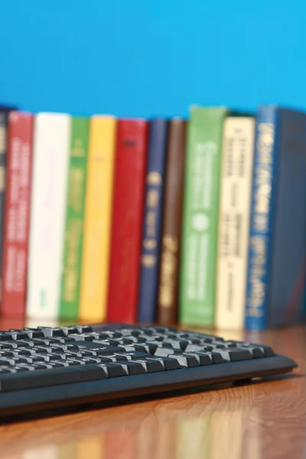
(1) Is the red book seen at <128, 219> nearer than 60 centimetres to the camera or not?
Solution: no
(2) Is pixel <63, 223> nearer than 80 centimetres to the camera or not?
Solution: no
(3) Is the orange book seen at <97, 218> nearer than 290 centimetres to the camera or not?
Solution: yes
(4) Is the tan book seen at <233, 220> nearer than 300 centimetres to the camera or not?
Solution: yes
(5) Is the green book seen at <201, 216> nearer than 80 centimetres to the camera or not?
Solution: no
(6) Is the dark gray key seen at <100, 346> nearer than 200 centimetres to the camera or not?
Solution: yes
